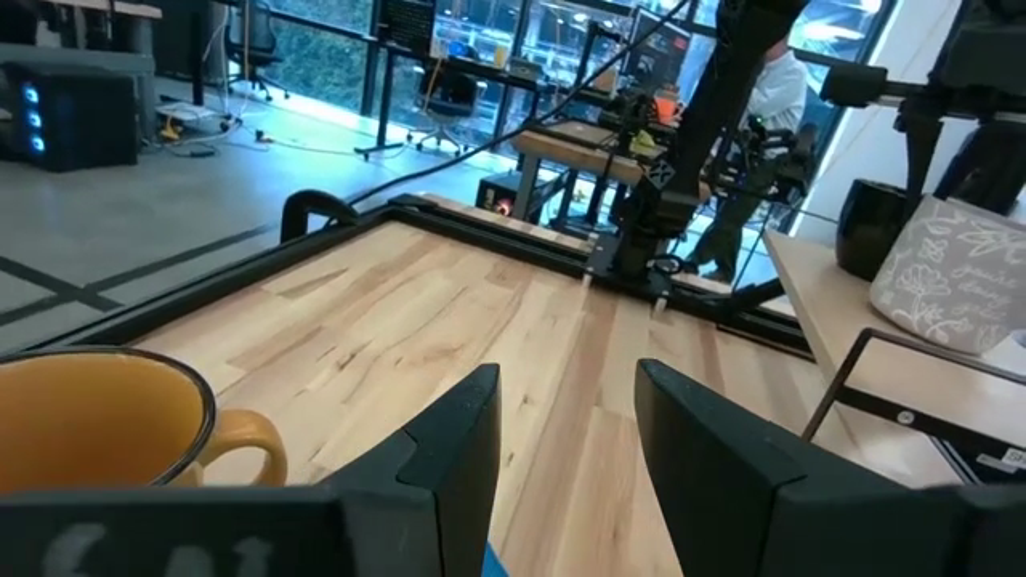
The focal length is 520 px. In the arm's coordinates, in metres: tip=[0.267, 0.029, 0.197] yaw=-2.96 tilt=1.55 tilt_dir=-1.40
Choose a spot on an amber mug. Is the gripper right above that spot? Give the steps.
Amber mug: at (96, 420)
Where the gripper would land: below the image
Gap right in the image: about -0.186 m
Gap up in the image: about 0.117 m
Image right, in the arm's axes = (cos(yaw), sin(yaw)) = (cos(-2.96), sin(-2.96)) = (-0.984, -0.181)
Image up, in the arm's axes = (-sin(yaw), cos(yaw)) = (0.181, -0.984)
Move = gap right * image right + gap up * image up = -0.186 * (-0.984, -0.181) + 0.117 * (0.181, -0.984) = (0.204, -0.081) m
Goal = tip + move = (0.267, 0.029) + (0.204, -0.081) = (0.471, -0.052) m
Distance to move = sqrt(0.204^2 + (-0.081)^2) = 0.219 m
Lined up (within 0.02 m)? 0.219 >= 0.02, so no
